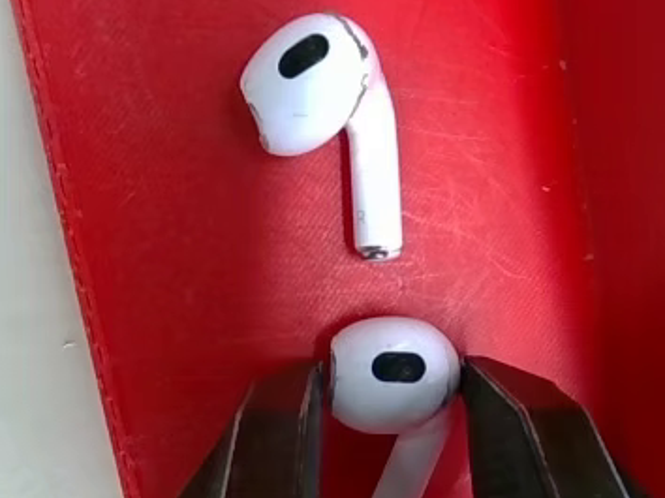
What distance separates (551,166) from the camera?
0.11 metres

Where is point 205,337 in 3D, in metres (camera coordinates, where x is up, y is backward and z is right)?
(-0.013, -0.104, -0.018)

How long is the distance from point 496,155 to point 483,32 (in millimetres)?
18

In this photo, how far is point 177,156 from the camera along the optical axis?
0.10 meters

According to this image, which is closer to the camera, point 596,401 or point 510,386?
point 510,386

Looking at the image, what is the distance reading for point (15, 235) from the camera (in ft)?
0.33

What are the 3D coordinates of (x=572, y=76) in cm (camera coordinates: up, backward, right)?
(2.5, -11.1, 3.5)

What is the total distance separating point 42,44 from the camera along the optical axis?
102mm

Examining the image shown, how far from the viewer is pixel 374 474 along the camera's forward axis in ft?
0.35

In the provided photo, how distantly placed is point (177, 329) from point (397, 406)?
3.3 cm

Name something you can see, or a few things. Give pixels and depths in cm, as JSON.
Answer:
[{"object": "earbuds", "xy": [395, 371], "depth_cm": 10.0}]

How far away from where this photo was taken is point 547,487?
65 mm

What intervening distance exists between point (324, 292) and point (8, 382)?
46mm

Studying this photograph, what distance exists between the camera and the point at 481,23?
109 millimetres

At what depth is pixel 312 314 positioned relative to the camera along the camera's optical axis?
0.10m

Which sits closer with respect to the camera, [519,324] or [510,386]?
[510,386]

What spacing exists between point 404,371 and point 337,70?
1.60 inches
